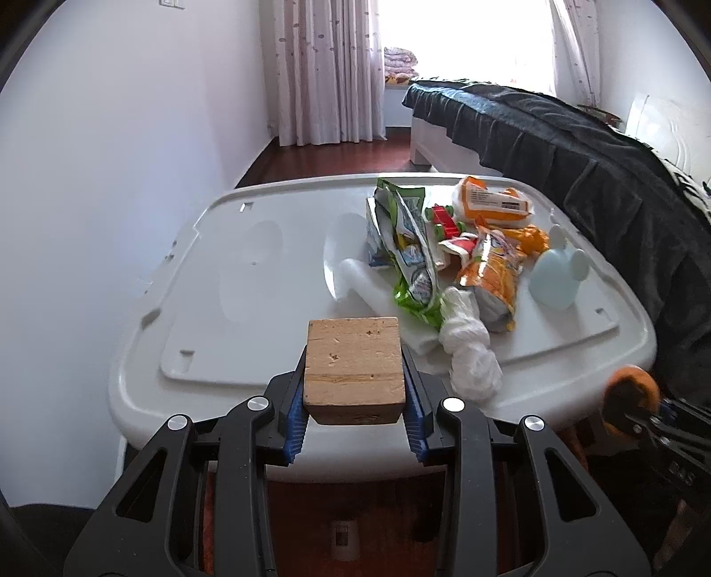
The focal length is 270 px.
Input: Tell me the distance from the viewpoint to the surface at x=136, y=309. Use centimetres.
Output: 25.0
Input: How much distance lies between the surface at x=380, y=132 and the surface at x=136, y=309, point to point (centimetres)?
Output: 209.6
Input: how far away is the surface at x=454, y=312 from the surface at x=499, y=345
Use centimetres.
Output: 6.3
